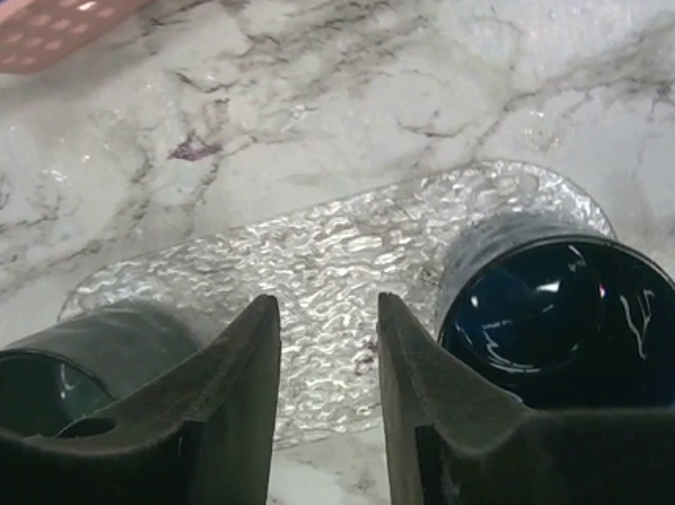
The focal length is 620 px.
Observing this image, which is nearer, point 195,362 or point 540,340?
point 195,362

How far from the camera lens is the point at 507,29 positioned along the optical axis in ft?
0.914

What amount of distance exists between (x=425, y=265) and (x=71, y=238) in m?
0.183

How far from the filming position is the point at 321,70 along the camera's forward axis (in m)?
0.292

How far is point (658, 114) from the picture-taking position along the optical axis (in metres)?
0.278

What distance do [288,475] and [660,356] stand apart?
19.8 centimetres

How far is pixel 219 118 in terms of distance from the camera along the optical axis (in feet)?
0.990

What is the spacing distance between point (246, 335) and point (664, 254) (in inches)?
9.68

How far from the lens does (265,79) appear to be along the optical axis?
0.296 metres

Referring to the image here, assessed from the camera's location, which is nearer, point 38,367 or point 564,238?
point 564,238

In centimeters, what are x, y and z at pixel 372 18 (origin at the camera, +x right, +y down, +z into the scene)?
(1.6, -11.0, 28.5)

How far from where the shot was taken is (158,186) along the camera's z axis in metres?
0.312

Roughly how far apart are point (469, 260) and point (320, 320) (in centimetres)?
8.6

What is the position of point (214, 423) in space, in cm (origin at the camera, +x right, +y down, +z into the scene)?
(-1.5, 2.1, 7.8)

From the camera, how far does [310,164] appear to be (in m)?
0.301

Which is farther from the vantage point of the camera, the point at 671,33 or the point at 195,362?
the point at 671,33

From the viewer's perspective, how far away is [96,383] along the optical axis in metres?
0.233

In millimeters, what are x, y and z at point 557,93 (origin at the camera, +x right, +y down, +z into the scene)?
(103, -74, 282)

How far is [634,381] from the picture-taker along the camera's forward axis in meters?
0.240

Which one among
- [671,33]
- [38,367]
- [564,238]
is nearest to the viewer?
[564,238]

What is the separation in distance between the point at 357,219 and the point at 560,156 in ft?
0.331

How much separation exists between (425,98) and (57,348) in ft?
0.628

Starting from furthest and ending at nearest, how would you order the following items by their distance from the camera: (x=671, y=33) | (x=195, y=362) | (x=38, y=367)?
(x=38, y=367) > (x=671, y=33) > (x=195, y=362)
